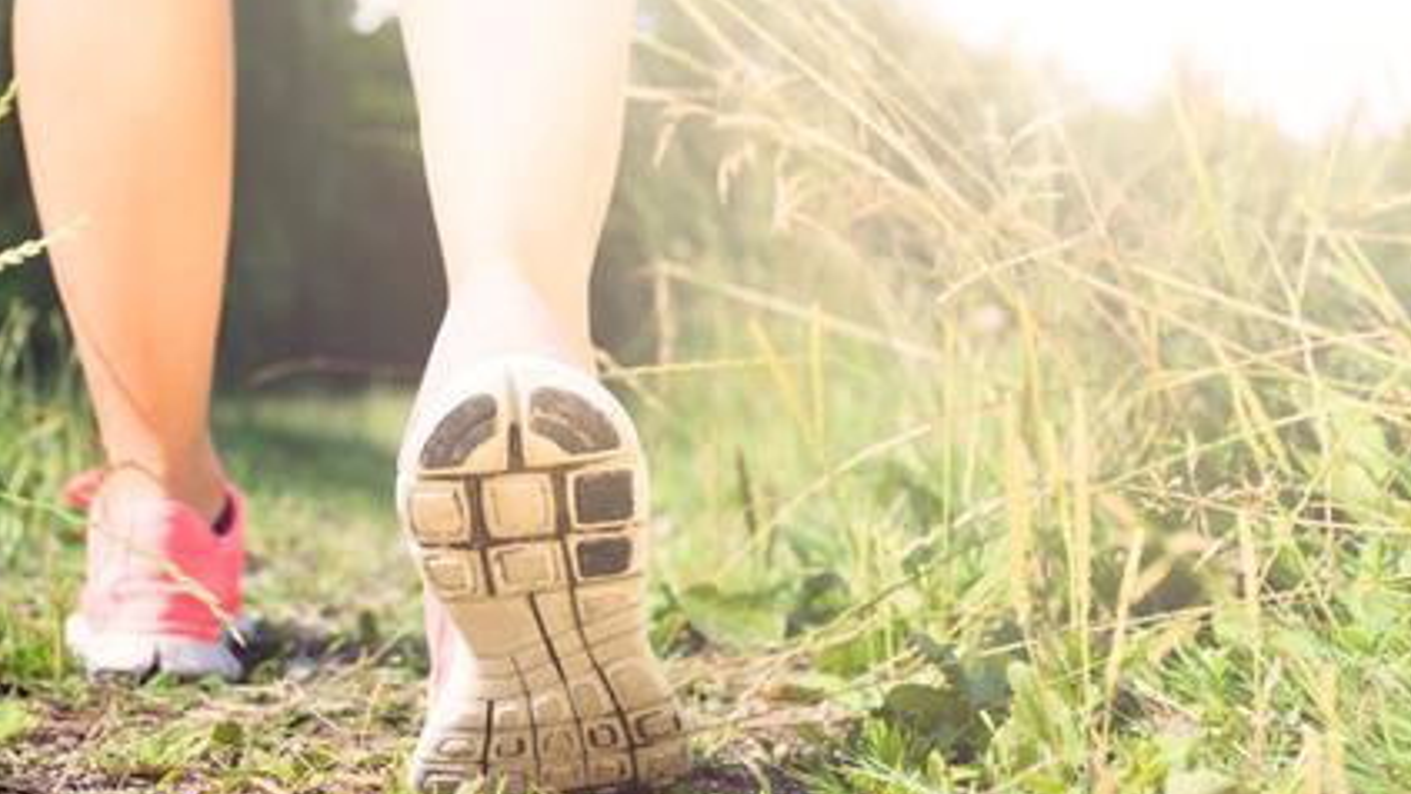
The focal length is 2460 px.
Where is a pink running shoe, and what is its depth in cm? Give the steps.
Position in the image: (158, 585)
Edge pixels: (101, 475), (181, 675)
Span in pixels = √((181 − 101)² + (675 − 475)²) = 215 px
Physical span ≈ 10.9 cm
Depth = focal length × physical span ÷ span in pixels = 2460 × 10.9 ÷ 215 = 124.7 cm
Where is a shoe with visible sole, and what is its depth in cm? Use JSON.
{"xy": [535, 585], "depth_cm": 93.8}
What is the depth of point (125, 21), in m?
1.188
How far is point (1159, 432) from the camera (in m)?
1.233
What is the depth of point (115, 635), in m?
1.248
